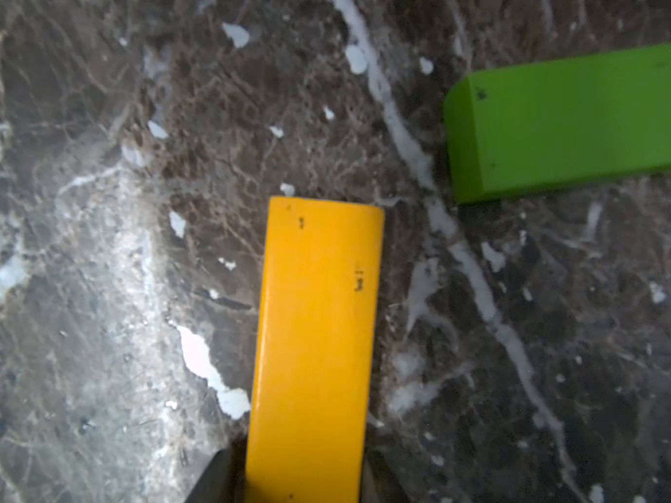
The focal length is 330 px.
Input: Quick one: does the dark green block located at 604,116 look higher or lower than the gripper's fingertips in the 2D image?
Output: Higher.
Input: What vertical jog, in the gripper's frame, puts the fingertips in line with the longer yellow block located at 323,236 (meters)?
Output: 0.060 meters up.
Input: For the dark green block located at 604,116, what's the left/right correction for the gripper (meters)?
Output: 0.080 meters right.
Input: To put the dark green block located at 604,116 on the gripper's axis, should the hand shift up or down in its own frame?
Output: Up.
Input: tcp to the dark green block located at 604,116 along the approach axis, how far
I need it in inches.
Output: 1.2 inches.
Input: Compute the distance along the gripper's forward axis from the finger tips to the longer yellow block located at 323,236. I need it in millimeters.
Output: 14 millimeters.
